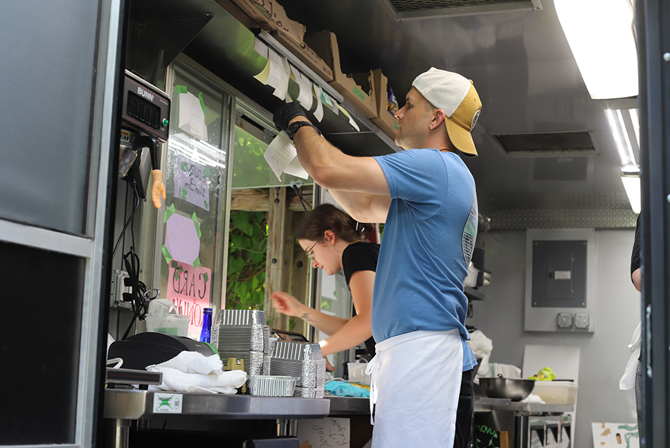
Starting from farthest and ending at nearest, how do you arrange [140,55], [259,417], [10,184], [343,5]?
[343,5] → [140,55] → [259,417] → [10,184]

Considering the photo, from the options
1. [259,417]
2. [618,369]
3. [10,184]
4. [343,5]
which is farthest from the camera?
[618,369]

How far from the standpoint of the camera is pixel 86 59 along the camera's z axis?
148cm

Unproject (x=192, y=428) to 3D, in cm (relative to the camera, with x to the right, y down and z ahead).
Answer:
(-59, 86, 296)

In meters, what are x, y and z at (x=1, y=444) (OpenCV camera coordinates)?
(-0.59, 0.39, 1.25)

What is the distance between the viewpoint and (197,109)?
303 cm

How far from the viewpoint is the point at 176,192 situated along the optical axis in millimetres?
2842

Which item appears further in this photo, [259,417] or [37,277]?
[259,417]

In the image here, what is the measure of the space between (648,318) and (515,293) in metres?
6.69

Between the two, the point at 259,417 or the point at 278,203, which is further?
the point at 278,203

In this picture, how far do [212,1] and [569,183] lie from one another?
4987 millimetres

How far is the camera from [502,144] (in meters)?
5.55

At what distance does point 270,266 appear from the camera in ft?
14.4

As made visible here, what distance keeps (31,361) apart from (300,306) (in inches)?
76.5

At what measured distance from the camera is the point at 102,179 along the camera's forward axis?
4.84 ft

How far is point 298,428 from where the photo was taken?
2.83 m

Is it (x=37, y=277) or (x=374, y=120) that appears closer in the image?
(x=37, y=277)

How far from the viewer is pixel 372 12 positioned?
11.8 ft

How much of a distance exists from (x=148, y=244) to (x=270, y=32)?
96cm

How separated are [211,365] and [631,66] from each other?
2.50 meters

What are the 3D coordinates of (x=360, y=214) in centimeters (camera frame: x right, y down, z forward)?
(9, -3, 239)

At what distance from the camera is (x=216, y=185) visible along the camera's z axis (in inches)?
124

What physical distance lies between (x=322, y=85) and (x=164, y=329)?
4.85ft
